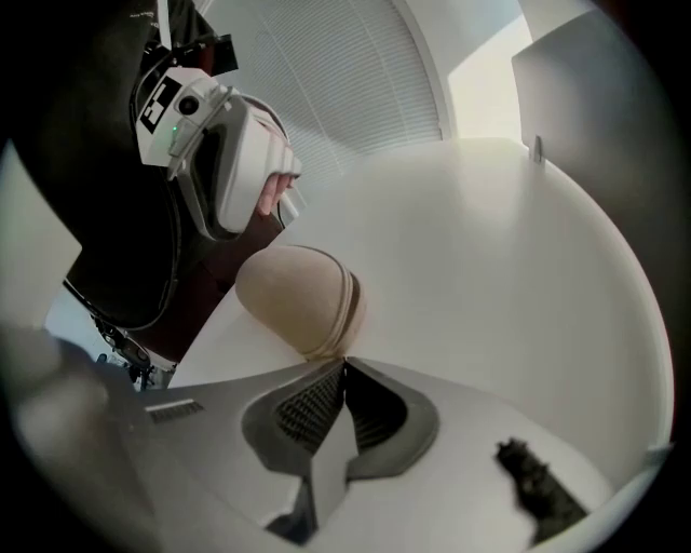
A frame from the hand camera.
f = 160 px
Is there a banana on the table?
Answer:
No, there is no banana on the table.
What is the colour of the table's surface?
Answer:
White or off-white
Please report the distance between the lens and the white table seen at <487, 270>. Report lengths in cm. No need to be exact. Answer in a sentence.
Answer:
It's 13 centimeters away.
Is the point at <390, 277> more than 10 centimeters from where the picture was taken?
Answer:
yes
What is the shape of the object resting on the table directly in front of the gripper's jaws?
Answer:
The object has a rounded, elongated shape resembling an oval.
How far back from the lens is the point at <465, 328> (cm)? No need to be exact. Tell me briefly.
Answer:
Roughly 11 centimeters from the viewpoint.
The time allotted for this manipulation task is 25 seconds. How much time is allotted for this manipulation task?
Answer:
The time allotted for this manipulation task is 25 seconds.
